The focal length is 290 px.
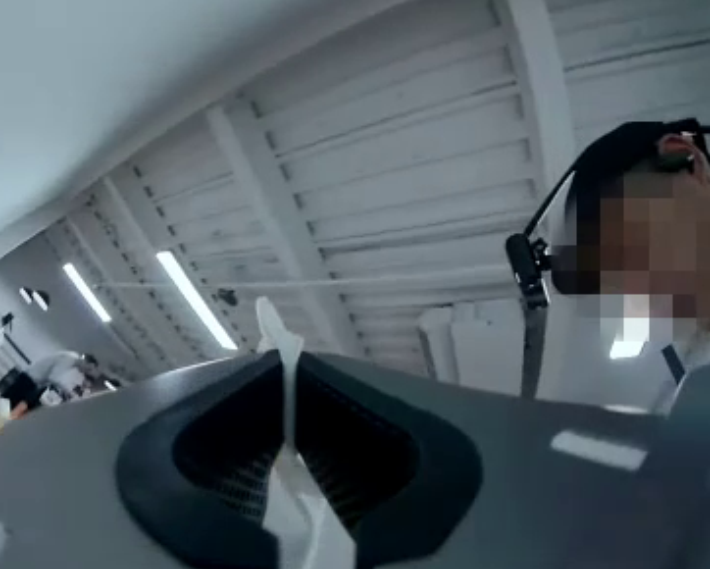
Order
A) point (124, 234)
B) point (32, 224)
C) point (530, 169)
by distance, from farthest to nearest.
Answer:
1. point (124, 234)
2. point (32, 224)
3. point (530, 169)

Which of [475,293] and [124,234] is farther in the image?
[124,234]

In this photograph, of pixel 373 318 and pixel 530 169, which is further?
pixel 373 318

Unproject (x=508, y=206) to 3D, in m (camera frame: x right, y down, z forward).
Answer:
(0.984, -0.443, 1.796)

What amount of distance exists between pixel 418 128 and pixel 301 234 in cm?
112.4

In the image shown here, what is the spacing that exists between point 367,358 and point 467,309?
1387 mm

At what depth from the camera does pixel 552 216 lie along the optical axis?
57.58 inches

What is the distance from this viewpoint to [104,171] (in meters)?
1.914

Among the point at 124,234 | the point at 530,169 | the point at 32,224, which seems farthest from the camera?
the point at 124,234

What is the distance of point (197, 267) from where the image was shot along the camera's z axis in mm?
3160

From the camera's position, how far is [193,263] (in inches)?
123.86

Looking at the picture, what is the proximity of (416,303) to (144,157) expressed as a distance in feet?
9.592

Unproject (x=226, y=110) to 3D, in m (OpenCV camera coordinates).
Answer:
(-0.755, -1.044, 1.462)

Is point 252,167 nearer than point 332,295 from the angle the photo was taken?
Yes

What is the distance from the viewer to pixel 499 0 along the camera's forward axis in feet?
3.269

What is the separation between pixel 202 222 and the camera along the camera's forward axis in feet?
8.581

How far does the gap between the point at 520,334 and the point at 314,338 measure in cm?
205.4

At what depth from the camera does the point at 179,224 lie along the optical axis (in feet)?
9.021

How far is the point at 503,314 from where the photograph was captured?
6.815 feet

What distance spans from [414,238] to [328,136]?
0.934 meters

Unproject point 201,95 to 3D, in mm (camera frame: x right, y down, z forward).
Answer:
(-843, -1055, 1280)

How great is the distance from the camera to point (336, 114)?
1.630m

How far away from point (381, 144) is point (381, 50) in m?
0.560
